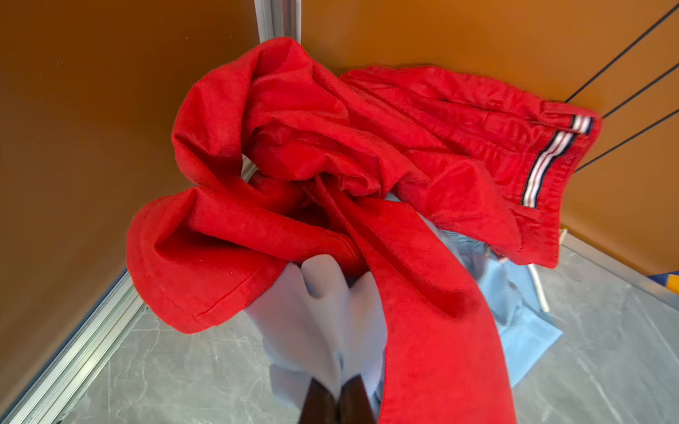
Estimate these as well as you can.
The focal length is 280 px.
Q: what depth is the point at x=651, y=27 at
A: 22 centimeters.
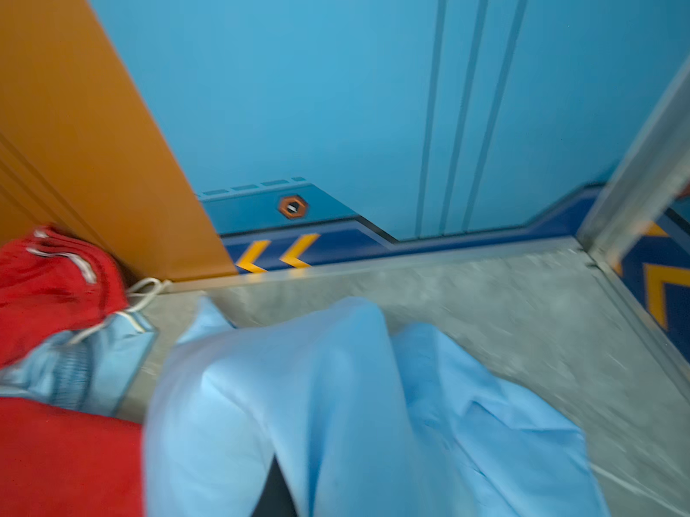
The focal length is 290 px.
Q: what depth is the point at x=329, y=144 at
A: 36 centimeters.
